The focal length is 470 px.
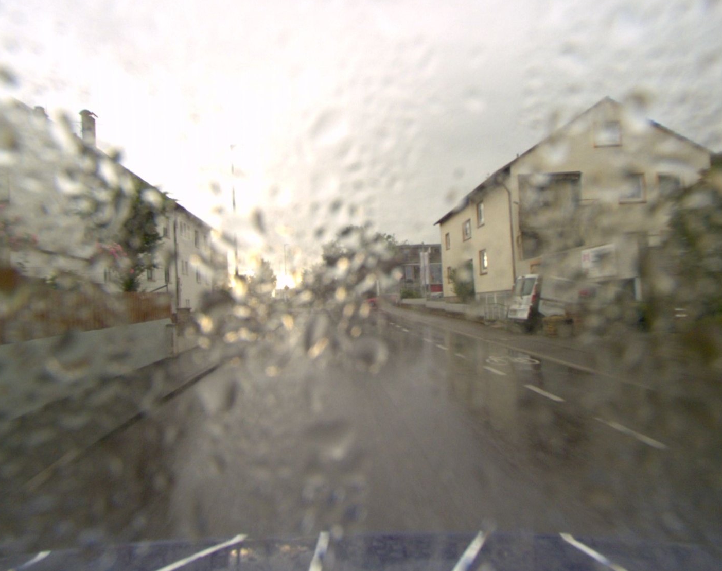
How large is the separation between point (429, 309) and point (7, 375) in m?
25.8

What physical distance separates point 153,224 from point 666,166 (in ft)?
77.7

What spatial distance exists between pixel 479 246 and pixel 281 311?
18.0 m

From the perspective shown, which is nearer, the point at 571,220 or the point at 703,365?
the point at 703,365

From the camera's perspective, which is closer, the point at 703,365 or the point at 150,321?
the point at 703,365

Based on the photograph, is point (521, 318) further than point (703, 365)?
Yes

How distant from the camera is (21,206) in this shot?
55.4 feet

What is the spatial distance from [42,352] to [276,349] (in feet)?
26.5

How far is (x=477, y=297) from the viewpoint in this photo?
2954cm

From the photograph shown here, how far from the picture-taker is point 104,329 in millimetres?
8155

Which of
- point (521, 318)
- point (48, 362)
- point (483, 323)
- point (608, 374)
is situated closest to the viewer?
point (48, 362)

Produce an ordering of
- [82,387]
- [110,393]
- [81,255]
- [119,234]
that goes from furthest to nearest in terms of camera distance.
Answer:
[81,255], [119,234], [110,393], [82,387]

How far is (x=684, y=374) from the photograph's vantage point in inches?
334

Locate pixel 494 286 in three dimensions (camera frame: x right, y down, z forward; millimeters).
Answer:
(7223, 79, 26450)

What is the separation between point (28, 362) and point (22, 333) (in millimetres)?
386

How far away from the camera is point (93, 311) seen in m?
7.69

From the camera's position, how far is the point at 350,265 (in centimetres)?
6117

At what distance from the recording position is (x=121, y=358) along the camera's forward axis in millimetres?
8589

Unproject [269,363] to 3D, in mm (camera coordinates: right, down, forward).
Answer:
(-2287, 1915, 11298)

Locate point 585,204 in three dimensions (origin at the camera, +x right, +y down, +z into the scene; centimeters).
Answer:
(1065, -385, 2347)

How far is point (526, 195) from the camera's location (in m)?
24.5

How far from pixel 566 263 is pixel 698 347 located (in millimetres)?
10692

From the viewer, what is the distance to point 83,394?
7181mm
